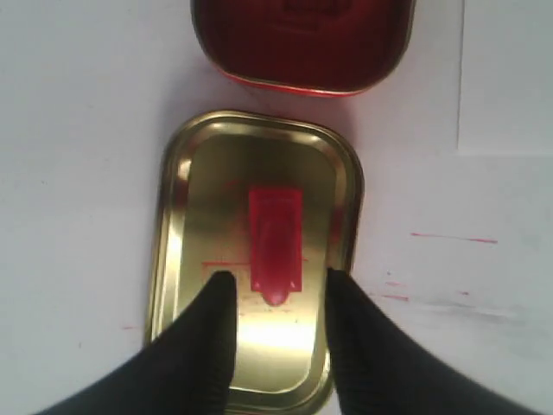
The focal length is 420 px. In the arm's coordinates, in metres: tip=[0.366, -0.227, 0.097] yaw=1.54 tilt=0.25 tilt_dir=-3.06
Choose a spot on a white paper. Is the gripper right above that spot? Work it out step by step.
White paper: at (505, 77)
Going straight down, the gripper lands at: (282, 272)
Error right in the image ≈ 0.096 m
Error up in the image ≈ 0.072 m
Image right, in the arm's axes = (cos(yaw), sin(yaw)) = (cos(1.54), sin(1.54)) = (0.031, 1.000)
Image up, in the arm's axes = (-sin(yaw), cos(yaw)) = (-1.000, 0.031)
Move = error right × image right + error up × image up = 0.096 × (0.031, 1.000) + 0.072 × (-1.000, 0.031) = (-0.069, 0.098) m
Goal = tip + move = (0.366, -0.227) + (-0.069, 0.098) = (0.297, -0.129) m
Length of the move = √((-0.069)² + 0.098²) = 0.120 m
Lined up (within 0.02 m)? 0.120 ≥ 0.02, so no
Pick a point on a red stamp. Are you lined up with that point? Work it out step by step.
Red stamp: at (276, 245)
Going straight down, the gripper lands at: (282, 272)
Error right in the image ≈ -0.002 m
Error up in the image ≈ 0.009 m
Image right, in the arm's axes = (cos(yaw), sin(yaw)) = (cos(1.54), sin(1.54)) = (0.031, 1.000)
Image up, in the arm's axes = (-sin(yaw), cos(yaw)) = (-1.000, 0.031)
Move = error right × image right + error up × image up = -0.002 × (0.031, 1.000) + 0.009 × (-1.000, 0.031) = (-0.009, -0.002) m
Goal = tip + move = (0.366, -0.227) + (-0.009, -0.002) = (0.357, -0.229) m
Length of the move = √((-0.009)² + (-0.002)²) = 0.009 m
Lined up (within 0.02 m)? 0.009 < 0.02, so yes
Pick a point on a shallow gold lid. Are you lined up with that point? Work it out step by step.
Shallow gold lid: at (203, 182)
Going straight down, the gripper lands at: (282, 272)
Error right in the image ≈ -0.035 m
Error up in the image ≈ 0.027 m
Image right, in the arm's axes = (cos(yaw), sin(yaw)) = (cos(1.54), sin(1.54)) = (0.031, 1.000)
Image up, in the arm's axes = (-sin(yaw), cos(yaw)) = (-1.000, 0.031)
Move = error right × image right + error up × image up = -0.035 × (0.031, 1.000) + 0.027 × (-1.000, 0.031) = (-0.028, -0.034) m
Goal = tip + move = (0.366, -0.227) + (-0.028, -0.034) = (0.338, -0.261) m
Length of the move = √((-0.028)² + (-0.034)²) = 0.044 m
Lined up (within 0.02 m)? 0.044 ≥ 0.02, so no
